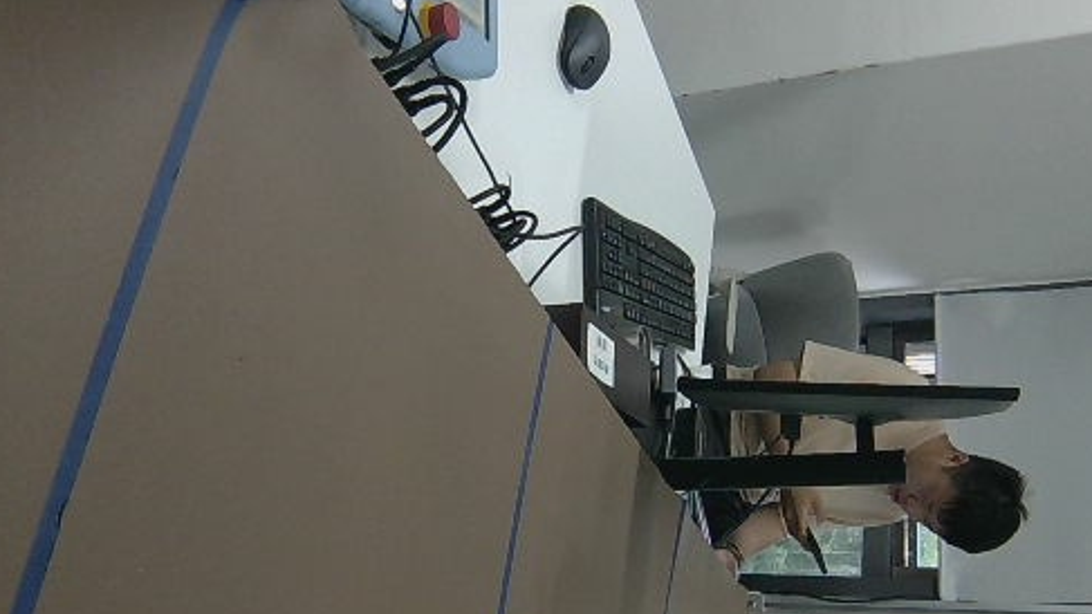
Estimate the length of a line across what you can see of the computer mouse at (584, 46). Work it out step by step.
Actual span ≈ 9.3 cm
Endpoints: (584, 5), (584, 88)
Span in the image = 88 − 5 = 83 px
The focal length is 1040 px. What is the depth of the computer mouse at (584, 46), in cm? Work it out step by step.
Depth = focal length × actual span / span in the image = 1040 × 9.3 / 83 = 116.5 cm
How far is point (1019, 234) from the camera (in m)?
2.65
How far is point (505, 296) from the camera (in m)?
0.76
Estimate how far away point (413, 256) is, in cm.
63.9
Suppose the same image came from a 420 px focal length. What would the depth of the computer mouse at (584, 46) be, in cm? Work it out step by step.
Depth = focal length × actual span / span in the image = 420 × 9.3 / 83 = 47.1 cm
